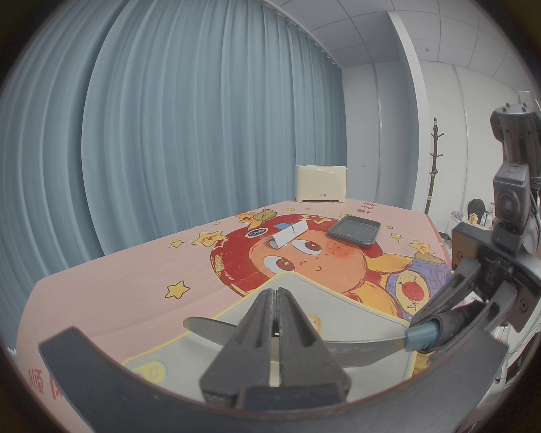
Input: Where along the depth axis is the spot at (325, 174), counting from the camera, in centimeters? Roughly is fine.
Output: approximately 59 cm
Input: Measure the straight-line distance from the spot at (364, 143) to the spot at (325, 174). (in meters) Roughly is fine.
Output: approximately 2.35 m
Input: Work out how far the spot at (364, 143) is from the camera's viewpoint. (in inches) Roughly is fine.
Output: approximately 83 in
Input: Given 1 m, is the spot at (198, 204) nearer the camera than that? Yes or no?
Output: yes
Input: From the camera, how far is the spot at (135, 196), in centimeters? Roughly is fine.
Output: approximately 60 cm
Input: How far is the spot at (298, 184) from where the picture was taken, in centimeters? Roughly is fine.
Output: approximately 62 cm
